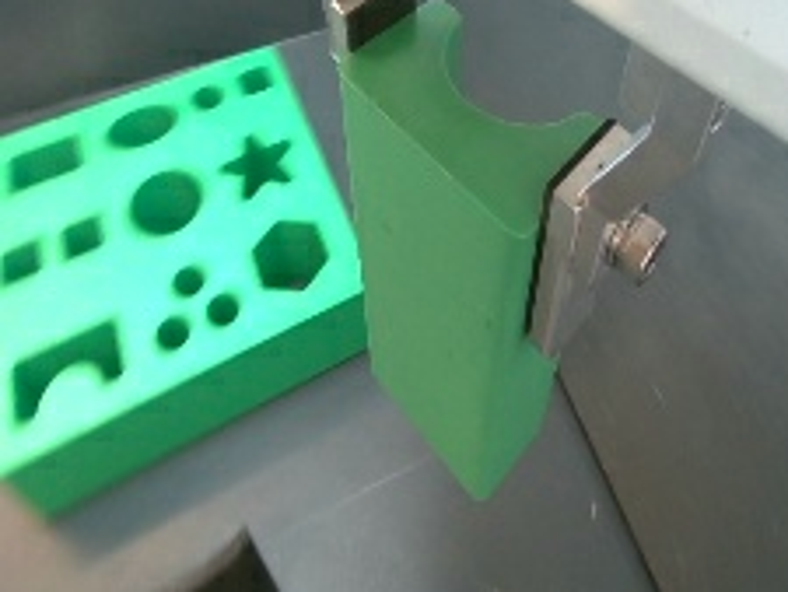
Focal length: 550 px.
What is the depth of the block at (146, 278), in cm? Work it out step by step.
Actual span ≈ 23.0 cm
Opposite edges: (81, 114), (207, 430)
Apparent span = √((207 - 81)² + (430 - 114)²) = 340 px
Distance from the camera = focal length · actual span / apparent span = 550 · 23.0 / 340 = 37.2 cm
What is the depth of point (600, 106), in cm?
38.5
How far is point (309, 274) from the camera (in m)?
0.417
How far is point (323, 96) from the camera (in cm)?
52.6
